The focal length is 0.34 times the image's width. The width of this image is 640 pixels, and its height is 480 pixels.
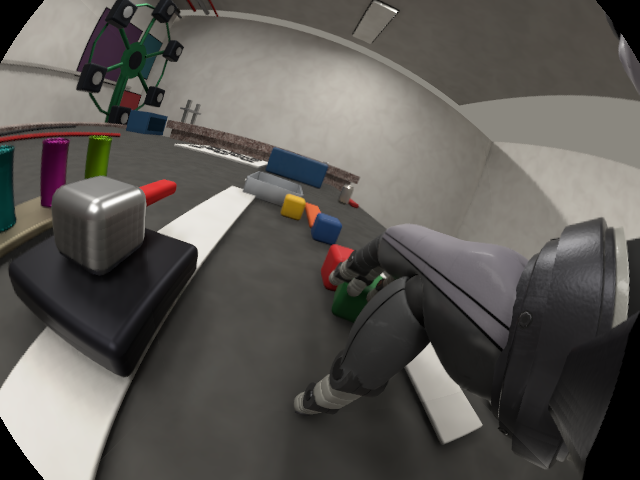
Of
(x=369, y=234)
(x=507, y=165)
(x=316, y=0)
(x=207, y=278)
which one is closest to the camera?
(x=207, y=278)

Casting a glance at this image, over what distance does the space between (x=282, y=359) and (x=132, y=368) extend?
0.110 metres

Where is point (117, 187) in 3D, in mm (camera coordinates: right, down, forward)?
(-129, -33, 95)

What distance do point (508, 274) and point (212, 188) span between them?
60.0 centimetres

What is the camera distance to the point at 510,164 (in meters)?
3.994

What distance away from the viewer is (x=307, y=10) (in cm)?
252.6

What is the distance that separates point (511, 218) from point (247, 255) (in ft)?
19.360

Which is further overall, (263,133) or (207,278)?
(263,133)

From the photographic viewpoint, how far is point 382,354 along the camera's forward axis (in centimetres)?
7.0

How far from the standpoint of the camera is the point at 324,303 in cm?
24.7

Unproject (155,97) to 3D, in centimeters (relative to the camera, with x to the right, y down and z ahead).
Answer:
(-259.3, -224.6, 226.0)

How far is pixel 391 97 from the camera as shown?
4.089m

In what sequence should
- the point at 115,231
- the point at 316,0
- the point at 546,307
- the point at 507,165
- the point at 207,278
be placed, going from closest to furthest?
1. the point at 546,307
2. the point at 115,231
3. the point at 207,278
4. the point at 316,0
5. the point at 507,165

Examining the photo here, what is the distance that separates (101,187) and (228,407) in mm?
157

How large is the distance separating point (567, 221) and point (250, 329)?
17.847 ft

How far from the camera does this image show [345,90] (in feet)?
12.988

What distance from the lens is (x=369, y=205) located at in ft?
16.408

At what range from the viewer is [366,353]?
0.241 ft

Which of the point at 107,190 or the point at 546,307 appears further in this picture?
the point at 107,190

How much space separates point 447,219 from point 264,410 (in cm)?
642.8

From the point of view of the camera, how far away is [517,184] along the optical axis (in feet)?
12.311

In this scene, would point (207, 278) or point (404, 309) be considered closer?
point (404, 309)

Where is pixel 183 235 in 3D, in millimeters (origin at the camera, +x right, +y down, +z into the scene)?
(-172, -6, 242)
